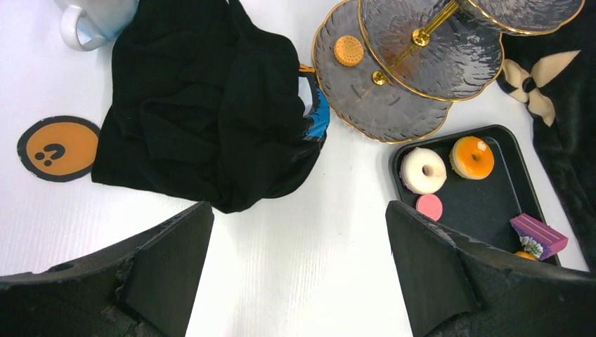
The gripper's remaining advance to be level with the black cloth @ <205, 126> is 0.188 m.
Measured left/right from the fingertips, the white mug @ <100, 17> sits 0.231 m to the left.
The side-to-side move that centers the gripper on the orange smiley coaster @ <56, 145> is 0.295 m to the left.
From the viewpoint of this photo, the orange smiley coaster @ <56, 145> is 0.364 m away.
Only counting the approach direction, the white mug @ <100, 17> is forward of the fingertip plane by 0.279 m.
